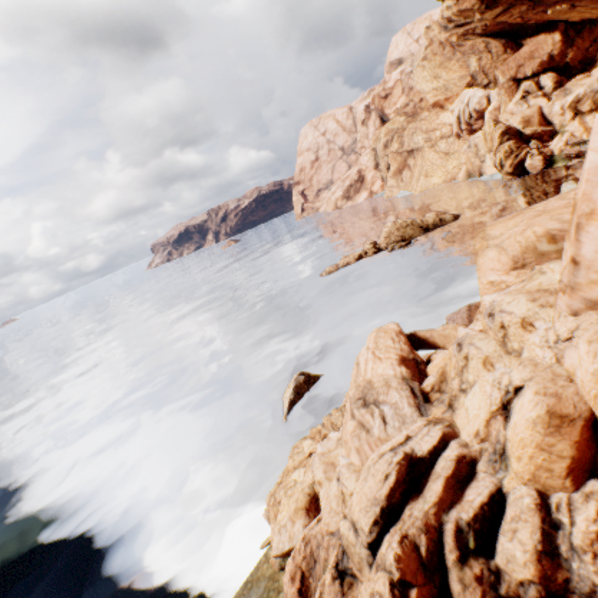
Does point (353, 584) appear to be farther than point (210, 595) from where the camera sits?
No

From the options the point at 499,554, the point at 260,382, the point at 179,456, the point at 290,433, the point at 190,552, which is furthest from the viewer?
the point at 260,382

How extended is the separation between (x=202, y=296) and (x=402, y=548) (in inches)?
2778

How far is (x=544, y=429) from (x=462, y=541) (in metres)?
2.56

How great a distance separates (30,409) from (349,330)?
3967cm

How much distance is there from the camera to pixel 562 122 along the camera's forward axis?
5791 centimetres

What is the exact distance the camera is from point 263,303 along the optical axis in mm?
53256

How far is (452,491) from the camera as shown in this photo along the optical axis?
951 centimetres

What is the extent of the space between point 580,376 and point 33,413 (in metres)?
54.3

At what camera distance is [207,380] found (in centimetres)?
3638

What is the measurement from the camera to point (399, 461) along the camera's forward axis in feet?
32.3

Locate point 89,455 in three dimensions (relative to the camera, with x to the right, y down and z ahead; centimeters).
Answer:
(-1422, 1036, 3253)

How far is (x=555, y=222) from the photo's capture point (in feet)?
34.3

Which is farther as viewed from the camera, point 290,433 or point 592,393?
point 290,433

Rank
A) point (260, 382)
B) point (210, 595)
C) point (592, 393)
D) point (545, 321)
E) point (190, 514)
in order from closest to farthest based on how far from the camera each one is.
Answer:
point (592, 393), point (545, 321), point (210, 595), point (190, 514), point (260, 382)

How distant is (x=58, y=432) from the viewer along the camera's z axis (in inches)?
1583

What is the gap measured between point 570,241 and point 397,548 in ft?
20.9

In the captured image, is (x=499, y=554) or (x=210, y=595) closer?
(x=499, y=554)

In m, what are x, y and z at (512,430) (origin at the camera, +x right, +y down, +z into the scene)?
(4.07, 2.45, 9.12)

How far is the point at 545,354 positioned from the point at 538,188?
46.9 metres

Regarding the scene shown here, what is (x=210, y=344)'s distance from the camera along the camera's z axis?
46.1 metres

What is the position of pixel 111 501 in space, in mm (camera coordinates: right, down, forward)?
(-9804, 10334, 25281)

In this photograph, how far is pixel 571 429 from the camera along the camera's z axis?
322 inches
